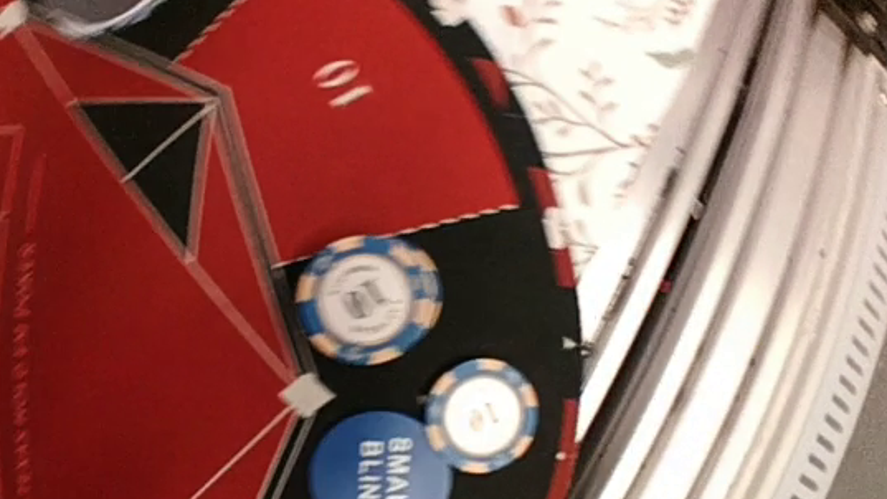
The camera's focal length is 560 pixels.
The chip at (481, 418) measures 4.0 centimeters across.
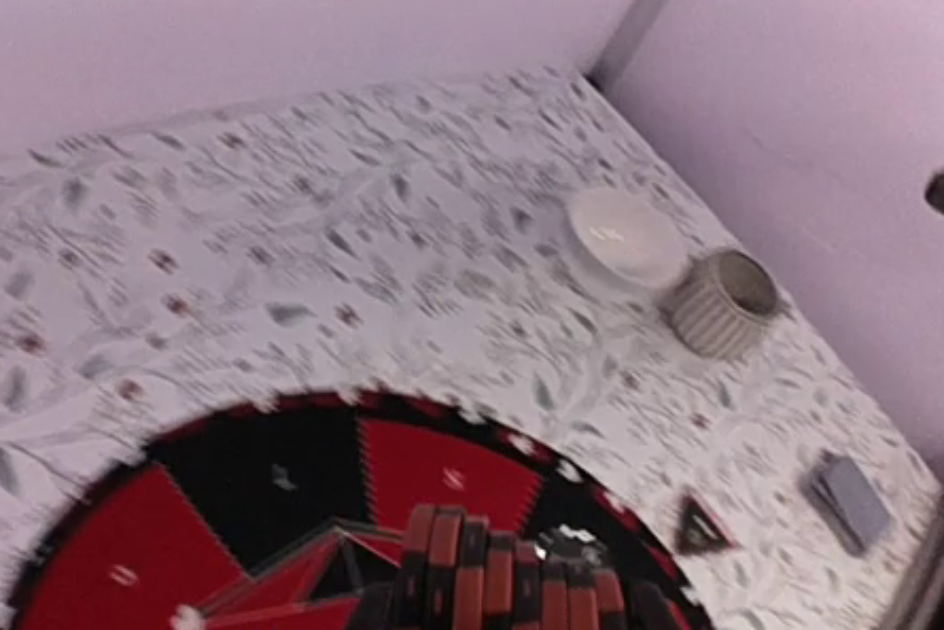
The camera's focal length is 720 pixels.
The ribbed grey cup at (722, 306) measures 8.7 centimeters across.
